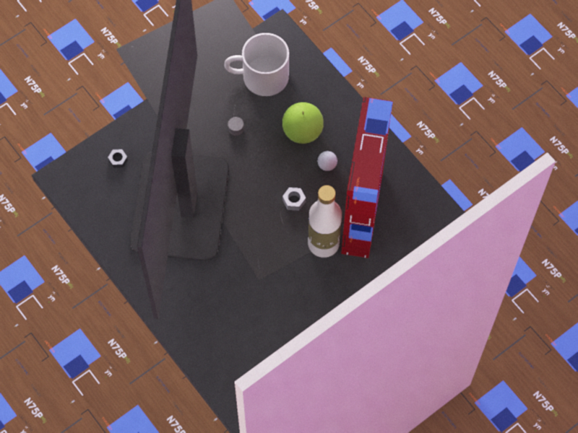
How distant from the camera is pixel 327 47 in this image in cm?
395.2

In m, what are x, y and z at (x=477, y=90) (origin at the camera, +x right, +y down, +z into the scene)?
(0.491, -0.329, 3.901)

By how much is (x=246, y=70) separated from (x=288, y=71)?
9.3 centimetres

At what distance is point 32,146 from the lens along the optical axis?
3.83 m

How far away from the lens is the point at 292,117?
2.90 metres

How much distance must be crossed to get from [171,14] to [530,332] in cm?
127.0

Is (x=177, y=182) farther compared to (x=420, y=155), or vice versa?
(x=420, y=155)

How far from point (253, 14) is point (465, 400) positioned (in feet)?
3.89

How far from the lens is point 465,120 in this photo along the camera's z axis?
386.6 cm

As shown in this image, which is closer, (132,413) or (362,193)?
(362,193)

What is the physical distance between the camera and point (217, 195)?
9.509 feet

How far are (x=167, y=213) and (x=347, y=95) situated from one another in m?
0.53

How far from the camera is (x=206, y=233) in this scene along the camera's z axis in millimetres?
2867

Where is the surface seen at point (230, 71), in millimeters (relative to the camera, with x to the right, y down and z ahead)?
(-117, -291, 2982)

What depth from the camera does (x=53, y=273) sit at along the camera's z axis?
3692mm

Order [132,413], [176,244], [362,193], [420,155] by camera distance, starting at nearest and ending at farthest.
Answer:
1. [362,193]
2. [176,244]
3. [132,413]
4. [420,155]

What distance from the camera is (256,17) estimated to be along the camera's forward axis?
13.083 feet
